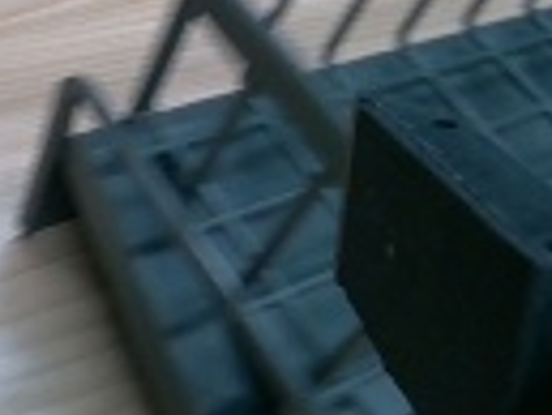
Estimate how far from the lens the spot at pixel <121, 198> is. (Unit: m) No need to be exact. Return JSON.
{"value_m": 0.20}
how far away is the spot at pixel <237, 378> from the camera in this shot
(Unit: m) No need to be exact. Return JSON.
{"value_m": 0.19}
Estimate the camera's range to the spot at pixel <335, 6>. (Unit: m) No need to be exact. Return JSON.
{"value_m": 0.34}
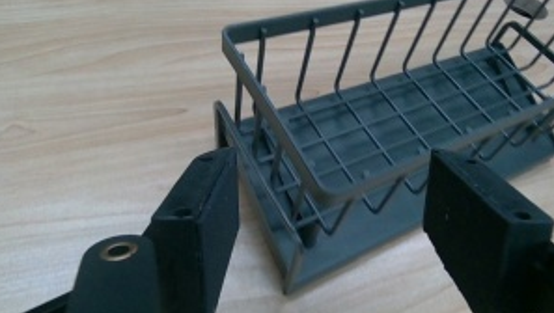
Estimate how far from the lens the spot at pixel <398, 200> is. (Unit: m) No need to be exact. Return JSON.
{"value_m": 0.25}
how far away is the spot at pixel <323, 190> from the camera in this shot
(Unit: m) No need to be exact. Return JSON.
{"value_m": 0.14}
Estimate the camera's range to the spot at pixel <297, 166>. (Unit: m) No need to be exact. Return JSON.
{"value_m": 0.15}
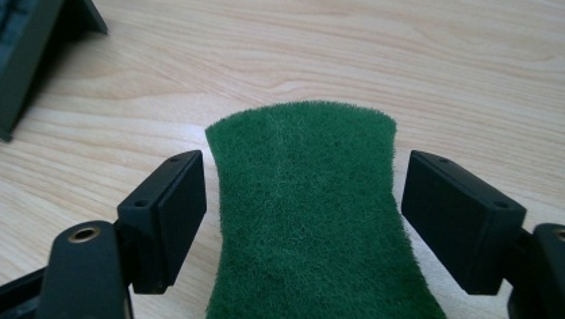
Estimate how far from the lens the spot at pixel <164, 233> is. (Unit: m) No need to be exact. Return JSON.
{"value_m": 0.07}
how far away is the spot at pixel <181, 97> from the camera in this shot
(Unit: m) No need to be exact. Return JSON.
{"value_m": 0.16}
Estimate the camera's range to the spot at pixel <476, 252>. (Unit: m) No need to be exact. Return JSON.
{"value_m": 0.07}
